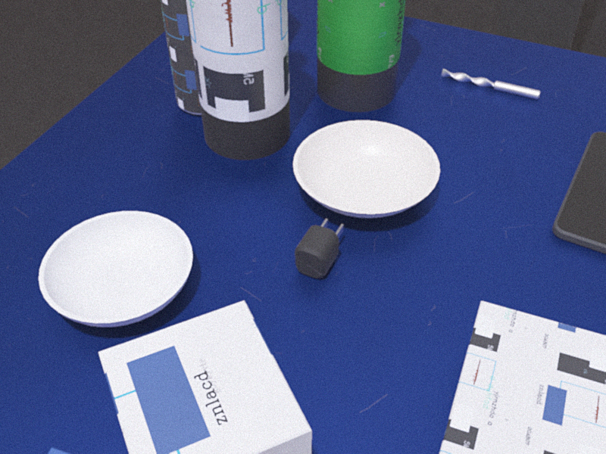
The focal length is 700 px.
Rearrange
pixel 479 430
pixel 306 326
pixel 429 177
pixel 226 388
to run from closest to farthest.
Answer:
pixel 226 388 → pixel 479 430 → pixel 306 326 → pixel 429 177

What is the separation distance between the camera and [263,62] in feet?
1.746

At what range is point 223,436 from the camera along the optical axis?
26.1 centimetres

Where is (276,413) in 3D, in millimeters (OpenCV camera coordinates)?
(-10, 72, 268)

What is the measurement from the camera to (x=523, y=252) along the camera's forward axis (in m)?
0.514

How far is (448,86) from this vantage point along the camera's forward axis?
67.0 cm

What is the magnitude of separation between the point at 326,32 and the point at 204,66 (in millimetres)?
122

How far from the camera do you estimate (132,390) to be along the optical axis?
0.904 ft

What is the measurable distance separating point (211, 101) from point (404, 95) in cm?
19.7

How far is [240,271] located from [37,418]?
165mm

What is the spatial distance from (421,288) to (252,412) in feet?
0.805

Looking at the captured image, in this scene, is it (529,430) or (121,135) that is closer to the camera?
(529,430)

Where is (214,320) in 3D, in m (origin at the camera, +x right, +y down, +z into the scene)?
(-0.038, 0.040, 0.300)

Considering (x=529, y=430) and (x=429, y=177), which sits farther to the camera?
(x=429, y=177)

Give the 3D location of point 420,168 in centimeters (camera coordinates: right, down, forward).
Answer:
(9.4, -4.7, 56.1)

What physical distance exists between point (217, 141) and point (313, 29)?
0.230m

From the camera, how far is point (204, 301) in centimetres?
48.3

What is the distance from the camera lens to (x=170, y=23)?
22.73 inches

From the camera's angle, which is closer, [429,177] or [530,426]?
[530,426]

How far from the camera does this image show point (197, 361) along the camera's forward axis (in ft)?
0.935

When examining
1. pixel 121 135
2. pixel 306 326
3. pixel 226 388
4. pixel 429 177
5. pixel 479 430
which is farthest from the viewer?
pixel 121 135

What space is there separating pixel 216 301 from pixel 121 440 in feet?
0.375

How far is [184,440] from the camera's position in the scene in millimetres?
260
